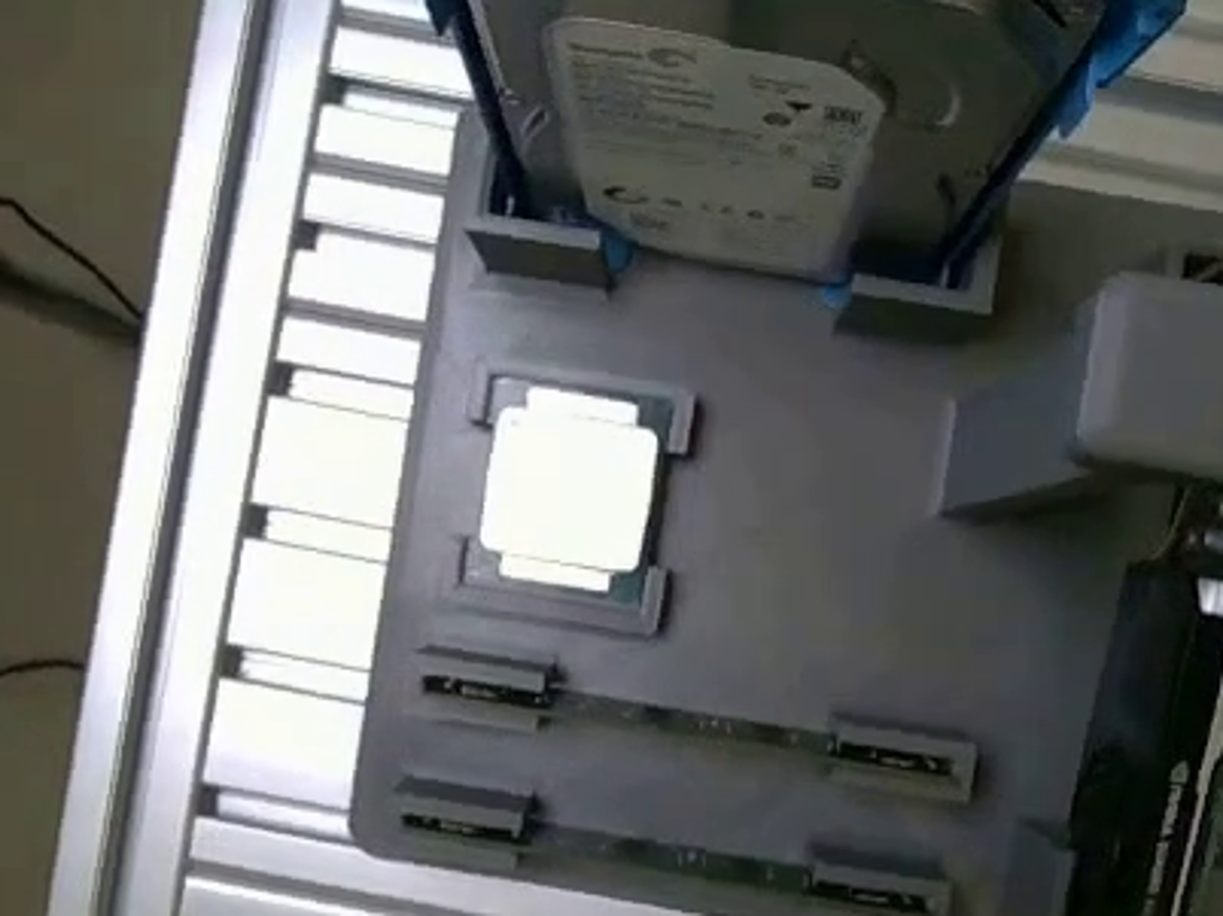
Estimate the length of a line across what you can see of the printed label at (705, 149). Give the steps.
Actual span ≈ 6.2 cm
Edges: (562, 119), (862, 182)
Apparent span = √((862 - 562)² + (182 - 119)²) = 307 px
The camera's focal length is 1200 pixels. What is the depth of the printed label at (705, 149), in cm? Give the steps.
Depth = focal length · actual span / apparent span = 1200 · 6.2 / 307 = 24.2 cm
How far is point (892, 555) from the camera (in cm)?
31.9
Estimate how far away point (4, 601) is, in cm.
120.1
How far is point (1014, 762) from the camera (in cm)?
32.0
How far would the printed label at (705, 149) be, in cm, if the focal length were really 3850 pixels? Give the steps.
Depth = focal length · actual span / apparent span = 3850 · 6.2 / 307 = 77.8 cm
